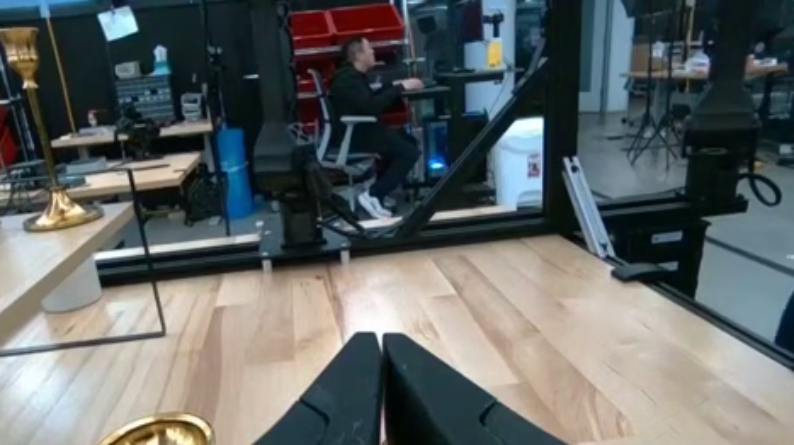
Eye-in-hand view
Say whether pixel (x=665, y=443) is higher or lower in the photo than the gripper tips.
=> Lower.
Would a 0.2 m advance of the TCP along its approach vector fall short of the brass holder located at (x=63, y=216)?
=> Yes.
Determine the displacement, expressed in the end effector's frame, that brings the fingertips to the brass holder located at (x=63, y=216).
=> Left: 24.2 cm, down: 6.5 cm and forward: 36.2 cm.
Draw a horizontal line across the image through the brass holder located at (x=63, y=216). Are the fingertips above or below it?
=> Below.
